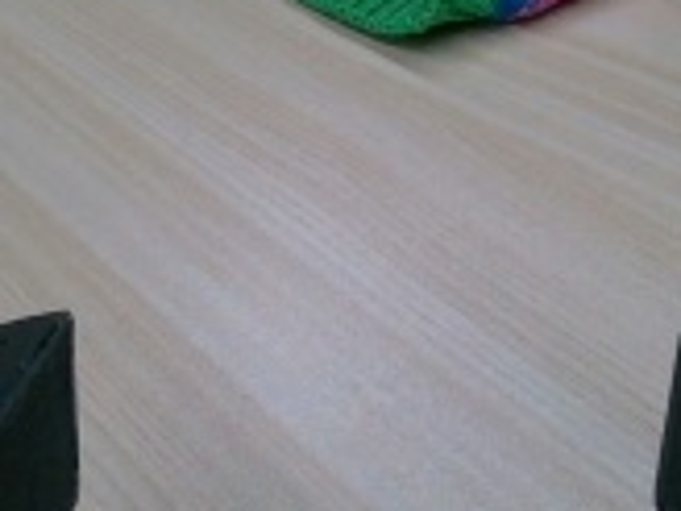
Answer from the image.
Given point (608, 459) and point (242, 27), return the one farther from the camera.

point (242, 27)

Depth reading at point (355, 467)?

about 14.6 cm

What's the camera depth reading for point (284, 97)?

about 21.1 cm

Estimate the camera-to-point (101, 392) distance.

about 16.0 cm

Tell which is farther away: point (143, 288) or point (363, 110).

point (363, 110)

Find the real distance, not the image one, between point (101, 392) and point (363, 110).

about 8.7 cm

